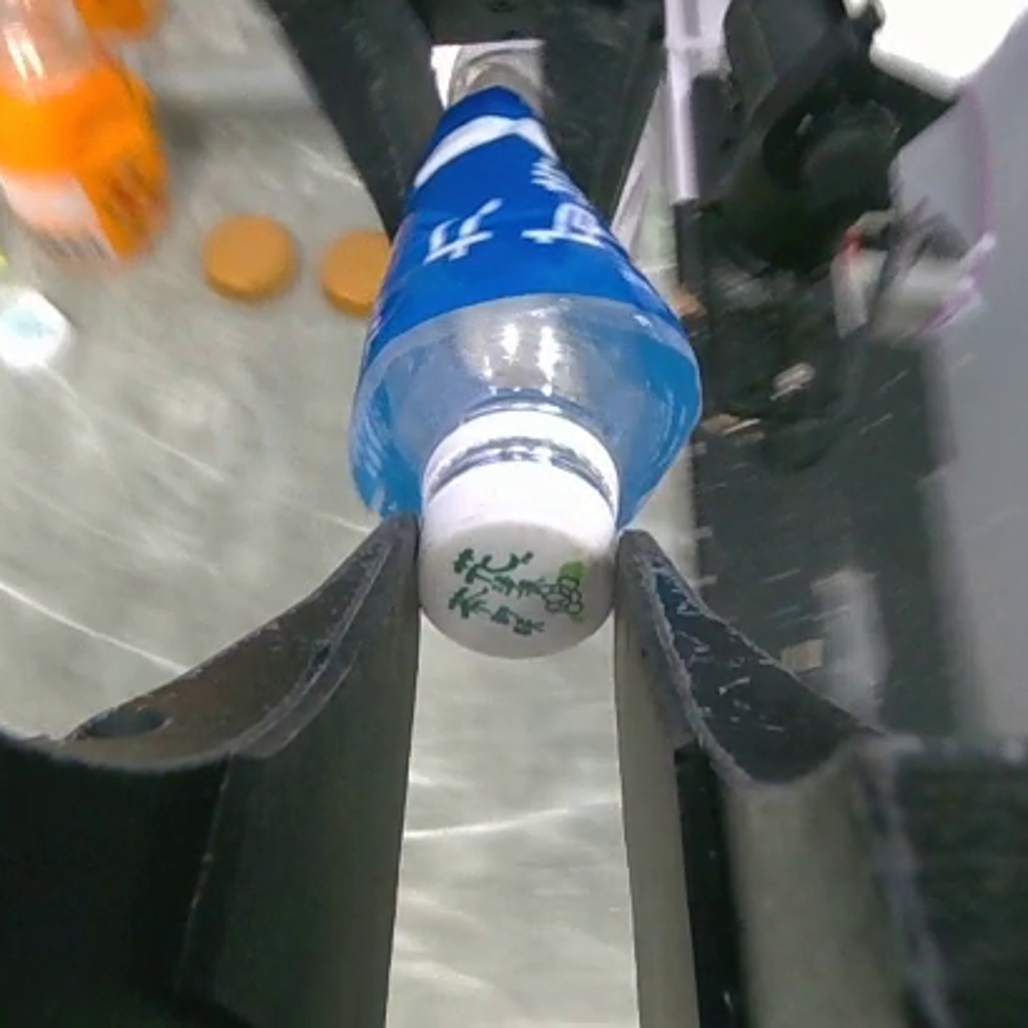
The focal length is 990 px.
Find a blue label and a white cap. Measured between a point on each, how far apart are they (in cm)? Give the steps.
Blue label: pixel (500, 224), depth ≈ 16.1 cm
White cap: pixel (522, 527), depth ≈ 13.2 cm
Difference in the image plane ≈ 4.7 cm
Depth difference = 16.1 − 13.2 = 2.9 cm
Total distance = √(difference in the image plane² + depth difference²) = √(4.7² + 2.9²) = 5.5 cm
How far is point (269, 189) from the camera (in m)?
0.45
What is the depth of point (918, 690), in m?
0.40
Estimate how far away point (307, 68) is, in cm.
18.4
